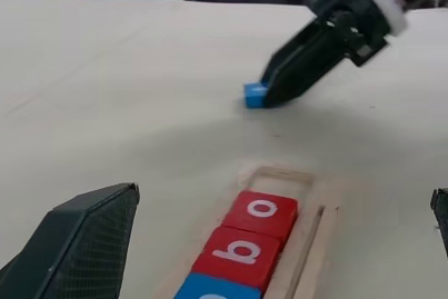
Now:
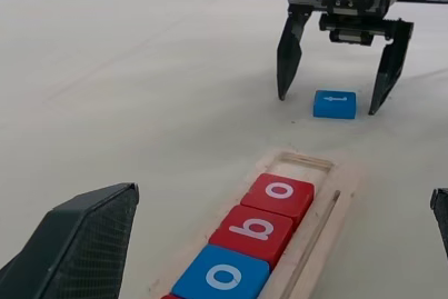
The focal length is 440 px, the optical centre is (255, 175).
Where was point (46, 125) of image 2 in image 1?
[2, 145]
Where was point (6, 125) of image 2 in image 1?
out of view
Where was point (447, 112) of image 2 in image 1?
[419, 119]
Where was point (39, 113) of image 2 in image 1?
out of view
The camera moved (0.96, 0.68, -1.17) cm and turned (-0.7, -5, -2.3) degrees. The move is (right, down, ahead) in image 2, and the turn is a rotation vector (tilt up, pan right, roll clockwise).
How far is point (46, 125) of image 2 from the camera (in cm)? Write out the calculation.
Same point in image 1: (2, 145)
Lens distortion: small
Without the rotation = (2, 145) rotated by (0.7, 5, 2.3) degrees = (52, 132)
Parallax in y = 132 - 125 = 7 px, too small to triangulate
Depth ≈ 33.6 cm
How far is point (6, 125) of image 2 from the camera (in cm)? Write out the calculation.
Same point in image 1: out of view, so can't triangulate
Depth ≈ 33.8 cm
